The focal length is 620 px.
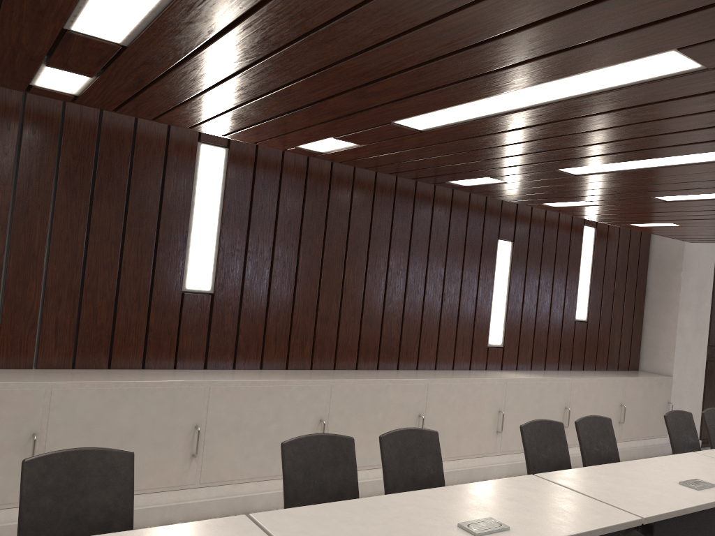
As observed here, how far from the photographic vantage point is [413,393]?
16.4ft

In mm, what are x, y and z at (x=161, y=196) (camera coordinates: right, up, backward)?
(-1346, 494, -4257)

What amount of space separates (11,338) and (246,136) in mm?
1881

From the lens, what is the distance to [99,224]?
13.2ft

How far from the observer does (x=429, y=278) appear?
221 inches

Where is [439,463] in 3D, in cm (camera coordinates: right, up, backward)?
(41, -98, -311)

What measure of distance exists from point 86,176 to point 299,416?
216 cm

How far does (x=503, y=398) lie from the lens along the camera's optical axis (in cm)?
561

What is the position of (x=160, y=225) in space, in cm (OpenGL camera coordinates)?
(-135, 29, -423)

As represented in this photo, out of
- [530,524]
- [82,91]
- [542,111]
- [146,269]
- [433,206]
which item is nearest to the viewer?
[530,524]

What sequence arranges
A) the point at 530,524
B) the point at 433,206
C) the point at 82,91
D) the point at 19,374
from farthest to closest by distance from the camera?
the point at 433,206 > the point at 19,374 > the point at 82,91 > the point at 530,524

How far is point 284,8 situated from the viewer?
193 centimetres

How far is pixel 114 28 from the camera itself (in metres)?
2.27

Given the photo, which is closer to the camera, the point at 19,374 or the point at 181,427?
the point at 19,374

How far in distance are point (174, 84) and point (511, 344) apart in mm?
4445

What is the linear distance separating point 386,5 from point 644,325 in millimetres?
6812

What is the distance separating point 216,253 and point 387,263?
155 centimetres

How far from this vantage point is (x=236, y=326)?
457 centimetres

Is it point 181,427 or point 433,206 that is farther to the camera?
point 433,206

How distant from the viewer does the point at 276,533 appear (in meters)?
2.05

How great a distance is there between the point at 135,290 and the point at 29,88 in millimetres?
1425

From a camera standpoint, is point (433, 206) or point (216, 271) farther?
point (433, 206)

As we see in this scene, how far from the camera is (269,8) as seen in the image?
1943mm
